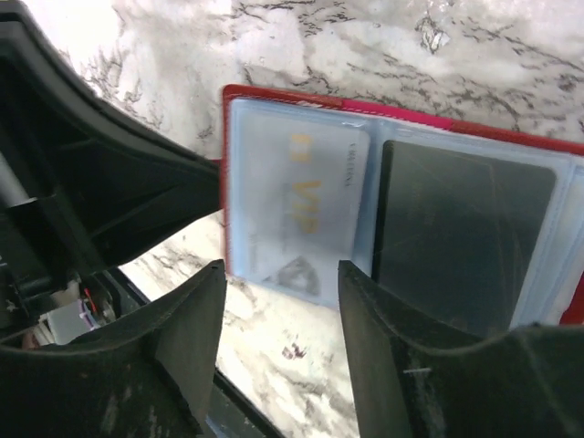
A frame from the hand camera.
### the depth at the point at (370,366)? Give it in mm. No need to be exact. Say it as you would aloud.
eighty-eight millimetres

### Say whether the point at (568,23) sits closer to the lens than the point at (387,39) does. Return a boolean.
true

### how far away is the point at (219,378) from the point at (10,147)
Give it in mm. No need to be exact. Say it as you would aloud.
two hundred sixty-five millimetres

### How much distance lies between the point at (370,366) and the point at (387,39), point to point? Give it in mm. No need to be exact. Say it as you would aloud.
one hundred nine millimetres

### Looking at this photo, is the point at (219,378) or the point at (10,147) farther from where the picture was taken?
the point at (219,378)

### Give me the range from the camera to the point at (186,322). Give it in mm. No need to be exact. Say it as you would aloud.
ninety-seven millimetres

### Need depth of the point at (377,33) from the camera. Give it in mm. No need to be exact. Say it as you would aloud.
one hundred twenty-eight millimetres

